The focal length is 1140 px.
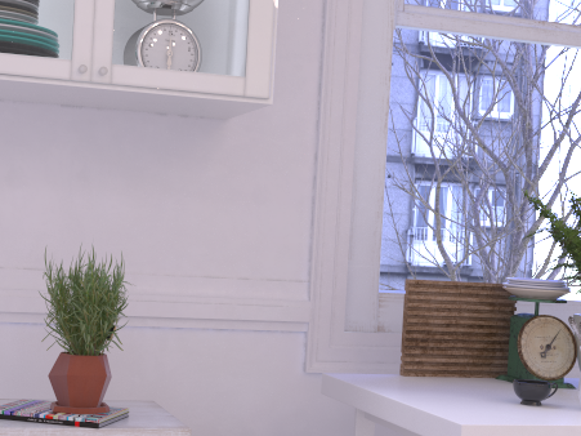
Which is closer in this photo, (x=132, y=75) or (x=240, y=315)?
(x=132, y=75)

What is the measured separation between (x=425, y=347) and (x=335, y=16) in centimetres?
91

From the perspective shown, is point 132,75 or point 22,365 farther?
point 22,365

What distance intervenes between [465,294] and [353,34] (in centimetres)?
76

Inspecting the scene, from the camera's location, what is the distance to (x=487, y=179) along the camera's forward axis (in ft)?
16.8

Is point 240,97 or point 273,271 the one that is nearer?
point 240,97

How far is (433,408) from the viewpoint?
2229 millimetres

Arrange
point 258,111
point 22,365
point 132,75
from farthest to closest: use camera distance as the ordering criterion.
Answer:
point 258,111 > point 22,365 > point 132,75

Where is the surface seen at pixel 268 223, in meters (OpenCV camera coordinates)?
(-0.06, 0.02, 2.99)

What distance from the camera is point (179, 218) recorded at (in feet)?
9.56

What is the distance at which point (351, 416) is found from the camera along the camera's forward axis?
306 centimetres

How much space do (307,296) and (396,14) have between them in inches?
33.3

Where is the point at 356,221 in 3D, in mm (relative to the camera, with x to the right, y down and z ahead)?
(177, 10, 3102)

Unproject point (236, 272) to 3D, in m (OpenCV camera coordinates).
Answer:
(-0.14, 0.14, 2.96)

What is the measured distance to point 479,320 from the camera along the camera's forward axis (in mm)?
2837

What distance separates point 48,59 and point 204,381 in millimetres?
954

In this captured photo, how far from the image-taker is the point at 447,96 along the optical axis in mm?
6838

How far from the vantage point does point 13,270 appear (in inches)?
109

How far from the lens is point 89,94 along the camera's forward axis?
8.49 feet

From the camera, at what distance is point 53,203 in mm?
2812

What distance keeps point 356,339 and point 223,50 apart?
3.04ft

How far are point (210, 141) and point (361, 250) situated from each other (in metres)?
0.52

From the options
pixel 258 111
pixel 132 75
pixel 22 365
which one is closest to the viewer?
pixel 132 75
